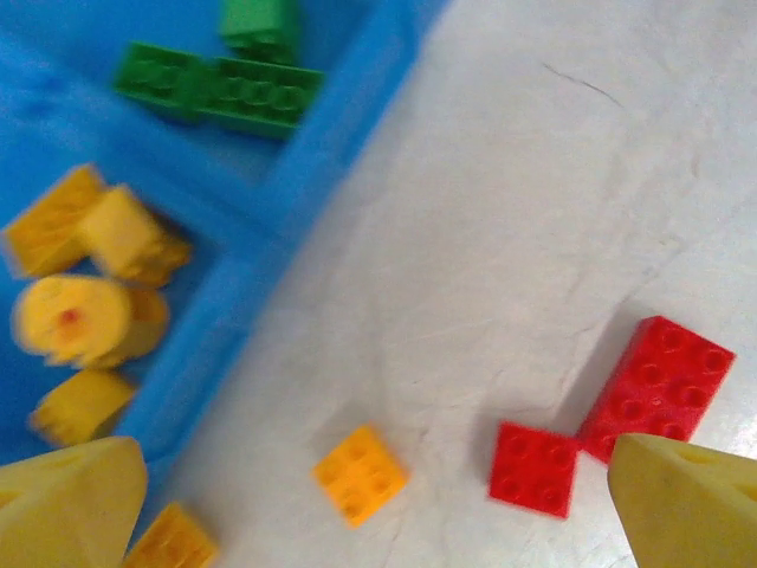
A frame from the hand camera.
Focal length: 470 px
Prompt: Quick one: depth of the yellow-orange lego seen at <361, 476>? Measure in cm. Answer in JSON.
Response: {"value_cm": 20.0}

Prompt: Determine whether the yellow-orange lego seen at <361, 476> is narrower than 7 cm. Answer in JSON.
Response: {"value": true}

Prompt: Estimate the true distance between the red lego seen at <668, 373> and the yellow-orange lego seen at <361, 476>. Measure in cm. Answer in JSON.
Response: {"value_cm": 13.2}

